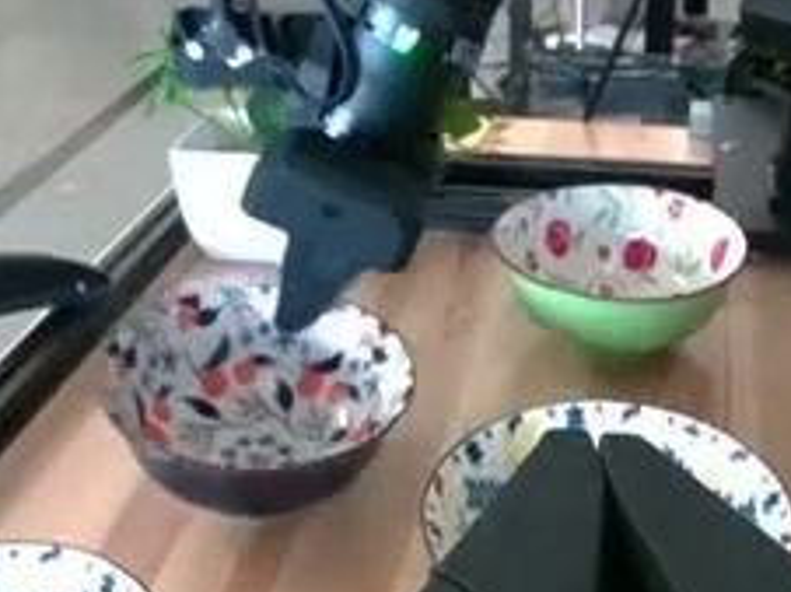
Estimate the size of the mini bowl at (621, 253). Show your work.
Actual size ~ 11.0 cm
Opposite edges: (512, 271), (740, 271)
Size in the image = 740 - 512 = 228 px
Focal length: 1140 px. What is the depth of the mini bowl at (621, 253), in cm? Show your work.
Distance from the camera = focal length * actual size / size in the image = 1140 * 11.0 / 228 = 55.0 cm
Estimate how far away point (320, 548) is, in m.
0.434
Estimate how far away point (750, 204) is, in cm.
65.5
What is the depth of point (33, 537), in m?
0.438
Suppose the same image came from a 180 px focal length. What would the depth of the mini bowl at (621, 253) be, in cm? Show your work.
Distance from the camera = focal length * actual size / size in the image = 180 * 11.0 / 228 = 8.7 cm
